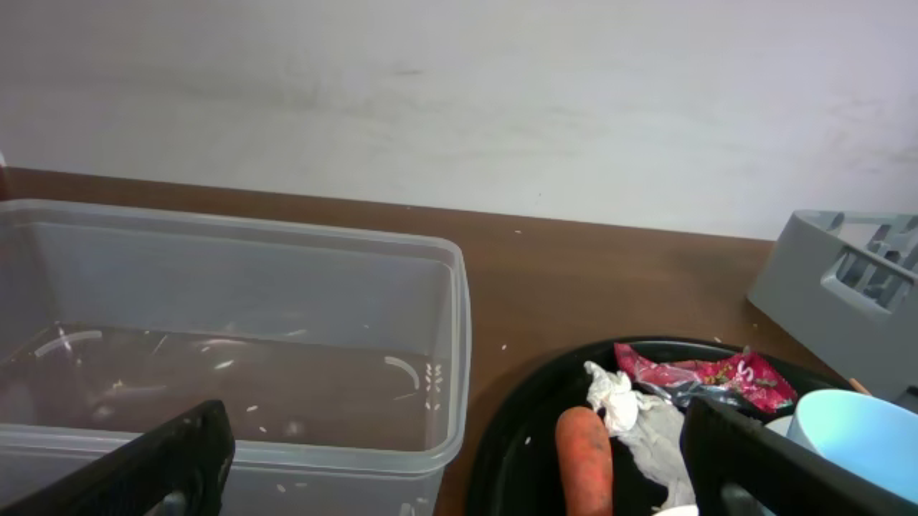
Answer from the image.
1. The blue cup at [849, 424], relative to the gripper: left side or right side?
right
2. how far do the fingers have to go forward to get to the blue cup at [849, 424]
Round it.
about 0.11 meters
